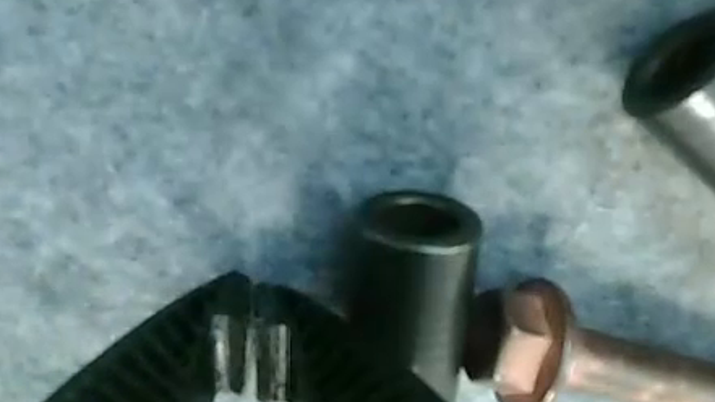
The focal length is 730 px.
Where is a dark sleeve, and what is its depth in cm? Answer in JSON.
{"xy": [417, 273], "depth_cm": 9.8}
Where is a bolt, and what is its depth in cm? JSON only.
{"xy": [644, 375], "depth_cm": 11.1}
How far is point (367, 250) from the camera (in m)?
0.102
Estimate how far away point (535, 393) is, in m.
0.105
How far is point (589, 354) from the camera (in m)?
0.109
